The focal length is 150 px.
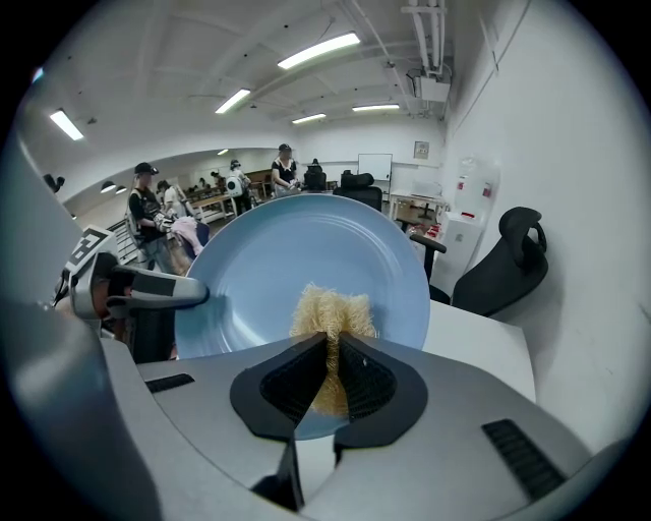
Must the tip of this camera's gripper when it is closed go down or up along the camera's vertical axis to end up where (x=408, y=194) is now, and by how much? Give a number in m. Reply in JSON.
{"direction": "up", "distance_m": 1.230}

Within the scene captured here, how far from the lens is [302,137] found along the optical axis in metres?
5.223

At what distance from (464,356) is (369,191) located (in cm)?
149.9

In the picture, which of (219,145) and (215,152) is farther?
(215,152)

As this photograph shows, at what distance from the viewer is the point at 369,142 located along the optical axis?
14.315 ft

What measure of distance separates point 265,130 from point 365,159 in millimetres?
3667

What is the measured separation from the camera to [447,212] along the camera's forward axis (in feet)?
3.555

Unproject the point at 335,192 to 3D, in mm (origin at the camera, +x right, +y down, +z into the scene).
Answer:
(15, -645, 1390)

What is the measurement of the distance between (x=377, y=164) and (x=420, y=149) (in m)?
1.462

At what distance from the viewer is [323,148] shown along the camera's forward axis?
5110 millimetres

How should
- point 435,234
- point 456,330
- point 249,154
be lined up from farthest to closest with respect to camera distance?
point 249,154 > point 435,234 > point 456,330

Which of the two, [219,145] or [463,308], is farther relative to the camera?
[219,145]

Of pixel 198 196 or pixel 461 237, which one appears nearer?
pixel 461 237

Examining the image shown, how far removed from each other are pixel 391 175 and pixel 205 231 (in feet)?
17.266

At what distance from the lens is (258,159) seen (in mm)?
5097

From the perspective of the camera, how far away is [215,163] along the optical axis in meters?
3.939

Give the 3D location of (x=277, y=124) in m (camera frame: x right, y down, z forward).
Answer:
(-2.069, -4.997, 4.366)

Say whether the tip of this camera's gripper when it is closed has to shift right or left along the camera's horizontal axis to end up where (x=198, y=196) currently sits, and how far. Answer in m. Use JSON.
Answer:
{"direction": "left", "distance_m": 4.055}

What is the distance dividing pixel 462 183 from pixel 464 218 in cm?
26.3

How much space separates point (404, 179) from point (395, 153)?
0.919 m

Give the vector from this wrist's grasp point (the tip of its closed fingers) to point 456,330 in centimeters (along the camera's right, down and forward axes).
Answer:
(33.9, 13.6, 22.5)

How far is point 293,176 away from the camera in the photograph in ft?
8.045

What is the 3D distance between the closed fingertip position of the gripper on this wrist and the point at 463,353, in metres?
0.402

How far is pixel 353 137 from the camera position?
4.492 meters

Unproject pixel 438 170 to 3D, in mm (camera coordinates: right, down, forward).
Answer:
(3270, -2809, 3826)

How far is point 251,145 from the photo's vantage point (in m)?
4.104

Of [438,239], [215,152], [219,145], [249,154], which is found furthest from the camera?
[249,154]
